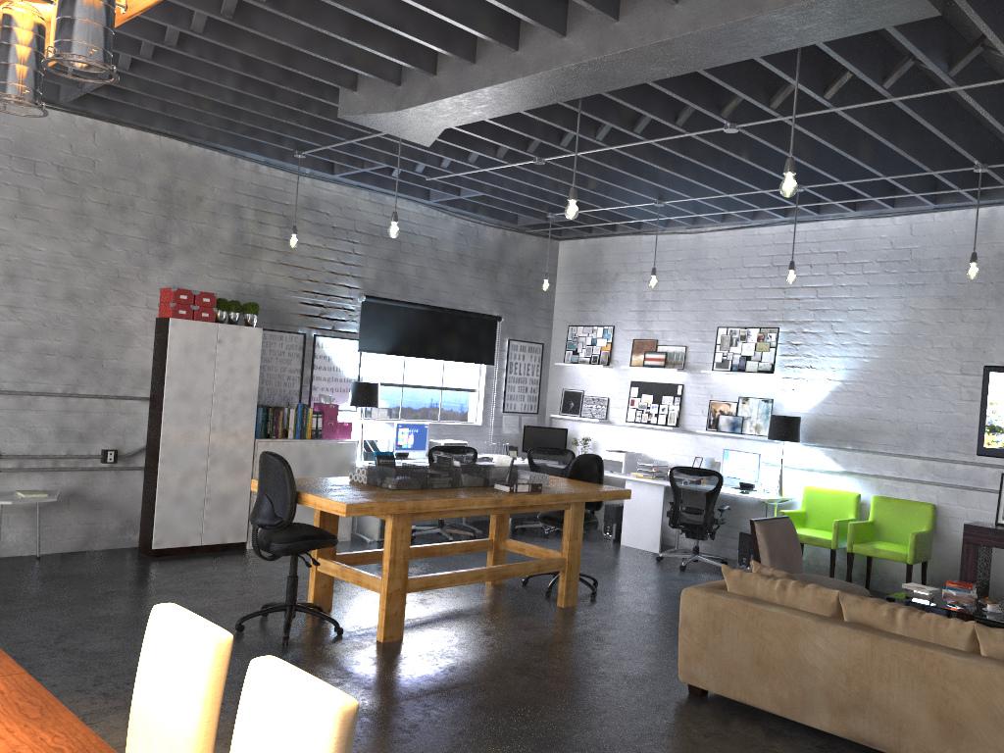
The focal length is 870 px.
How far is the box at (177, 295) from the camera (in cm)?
755.4
